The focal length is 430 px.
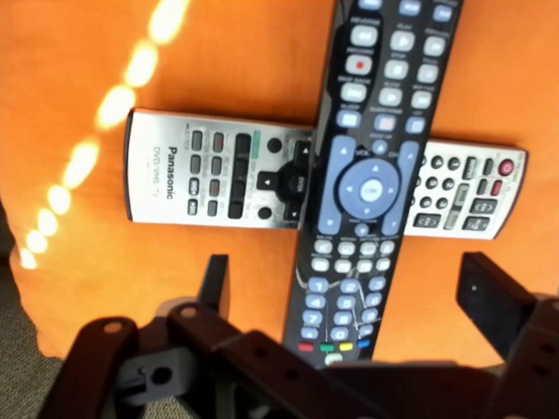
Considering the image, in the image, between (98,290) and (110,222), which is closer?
(110,222)

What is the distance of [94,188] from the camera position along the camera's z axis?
0.683 ft

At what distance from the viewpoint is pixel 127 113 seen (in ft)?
0.63

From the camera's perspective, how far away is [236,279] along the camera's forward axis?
8.99 inches

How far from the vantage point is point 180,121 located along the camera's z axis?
17.6cm

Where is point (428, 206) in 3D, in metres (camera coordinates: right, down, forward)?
(0.072, -0.002, 0.209)

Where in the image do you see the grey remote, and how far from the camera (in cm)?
(222, 171), 18.5 cm

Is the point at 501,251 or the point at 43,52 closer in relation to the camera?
the point at 43,52

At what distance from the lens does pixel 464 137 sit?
0.689 feet

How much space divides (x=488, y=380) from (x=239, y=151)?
0.412 ft

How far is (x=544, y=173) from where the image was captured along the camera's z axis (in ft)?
0.76

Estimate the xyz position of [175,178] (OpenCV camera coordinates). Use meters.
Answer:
(-0.045, -0.014, 0.185)

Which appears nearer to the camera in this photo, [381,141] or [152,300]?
[381,141]

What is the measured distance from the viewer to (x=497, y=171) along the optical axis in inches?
8.24

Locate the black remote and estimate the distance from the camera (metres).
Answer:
[371,180], 0.157 metres

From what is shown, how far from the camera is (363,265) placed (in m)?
0.17

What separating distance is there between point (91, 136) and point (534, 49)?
0.21m

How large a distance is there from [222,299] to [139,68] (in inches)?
4.46

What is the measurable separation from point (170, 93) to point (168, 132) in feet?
0.08
